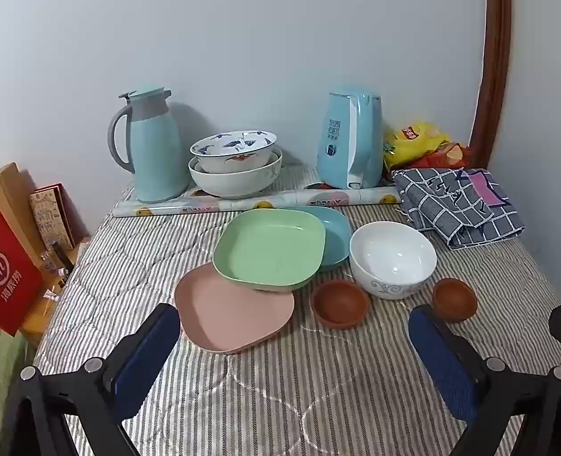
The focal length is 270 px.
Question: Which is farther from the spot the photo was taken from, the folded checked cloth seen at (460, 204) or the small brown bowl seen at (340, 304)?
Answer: folded checked cloth

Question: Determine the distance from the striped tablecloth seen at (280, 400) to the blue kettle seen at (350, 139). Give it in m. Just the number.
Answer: 0.448

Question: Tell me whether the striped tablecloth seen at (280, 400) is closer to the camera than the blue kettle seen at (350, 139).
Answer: yes

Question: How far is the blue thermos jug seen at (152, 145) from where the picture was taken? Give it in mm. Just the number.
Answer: 491

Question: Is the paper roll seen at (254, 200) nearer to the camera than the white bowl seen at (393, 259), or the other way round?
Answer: white bowl

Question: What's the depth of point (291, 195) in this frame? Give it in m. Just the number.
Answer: 0.516

